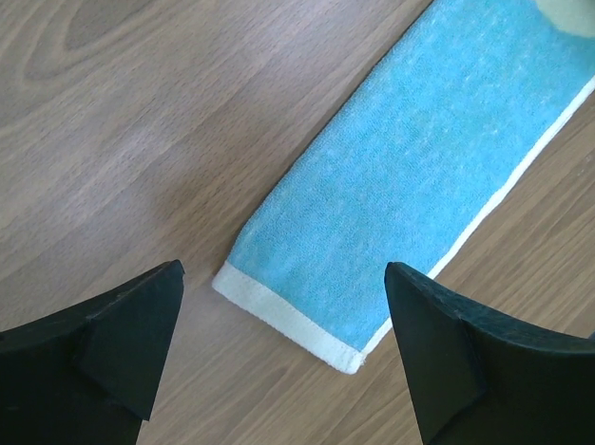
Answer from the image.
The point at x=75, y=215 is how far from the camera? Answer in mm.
Somewhere near 193mm.
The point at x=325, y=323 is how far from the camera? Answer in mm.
Somewhere near 235mm.
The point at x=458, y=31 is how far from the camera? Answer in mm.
Somewhere near 220mm.
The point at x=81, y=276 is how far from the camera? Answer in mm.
Somewhere near 200mm.
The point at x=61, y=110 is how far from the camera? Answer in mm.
Somewhere near 182mm.
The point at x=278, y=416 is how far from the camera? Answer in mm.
Somewhere near 249mm.
